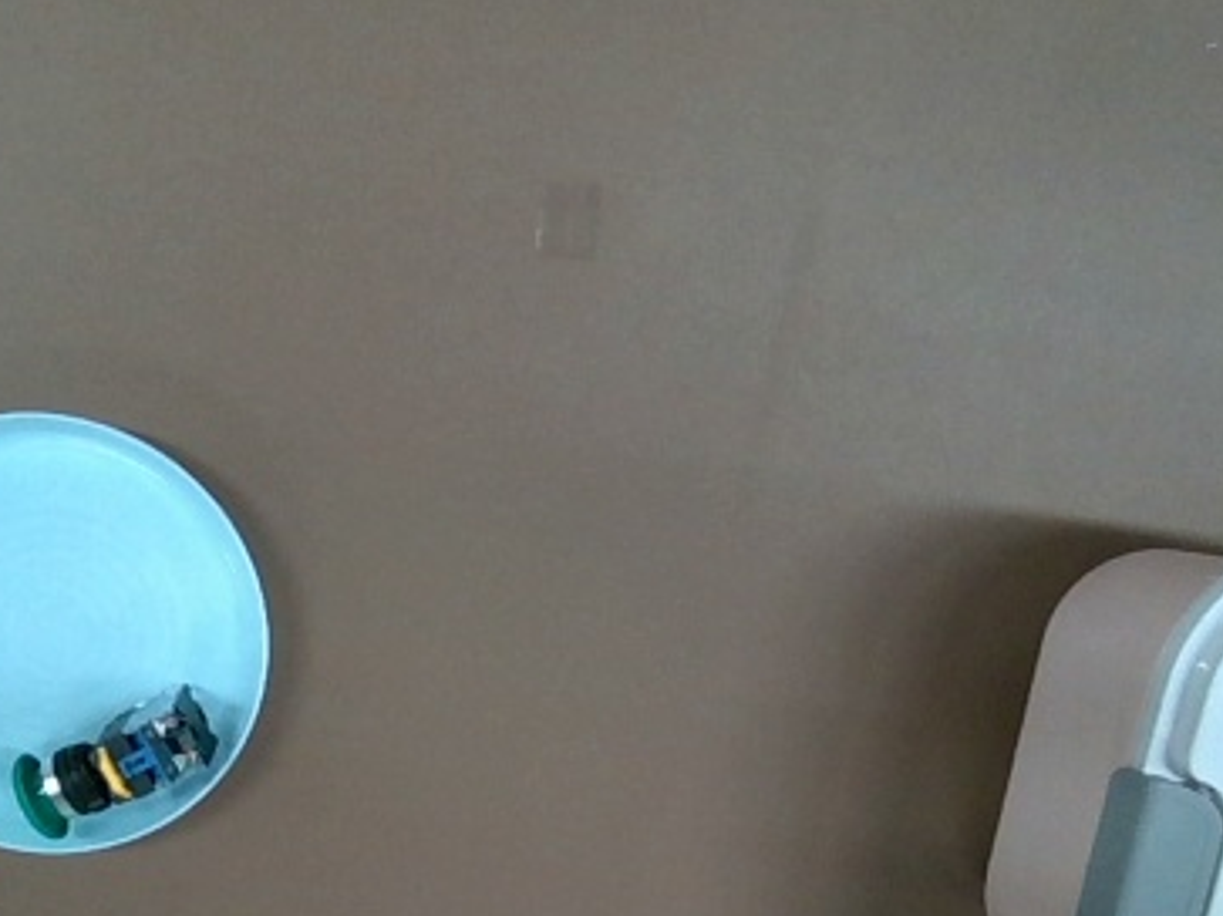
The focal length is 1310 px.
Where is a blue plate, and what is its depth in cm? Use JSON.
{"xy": [35, 574], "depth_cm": 54.5}
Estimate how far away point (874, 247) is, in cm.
52.7
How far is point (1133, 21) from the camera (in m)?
0.512
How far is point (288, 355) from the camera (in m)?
0.531
